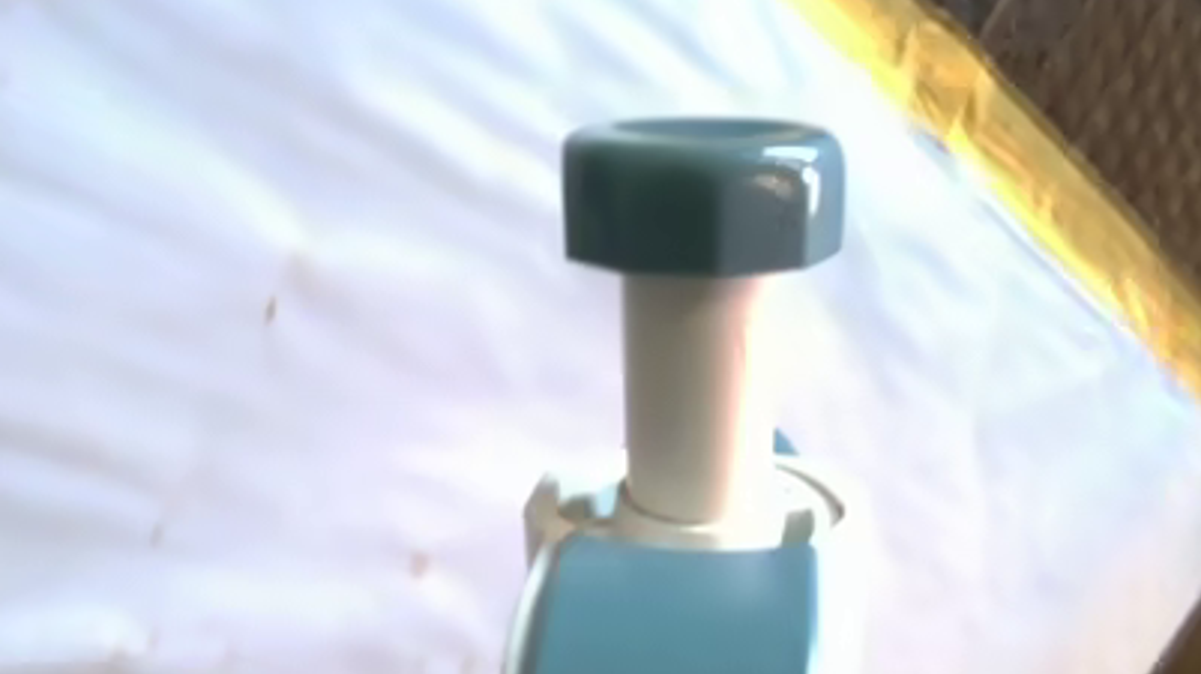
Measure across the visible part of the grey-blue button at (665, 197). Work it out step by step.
Actual size ~ 2.0 cm
Edges: (564, 197), (843, 197)
Apparent size = 843 - 564 = 279 px
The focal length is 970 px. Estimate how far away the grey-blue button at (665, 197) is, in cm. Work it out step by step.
Distance from the camera = focal length * actual size / apparent size = 970 * 2.0 / 279 = 7.0 cm
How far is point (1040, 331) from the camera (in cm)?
82.4
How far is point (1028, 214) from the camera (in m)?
0.76
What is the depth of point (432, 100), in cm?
52.6
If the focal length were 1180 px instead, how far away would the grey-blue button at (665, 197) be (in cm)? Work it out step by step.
Distance from the camera = focal length * actual size / apparent size = 1180 * 2.0 / 279 = 8.5 cm
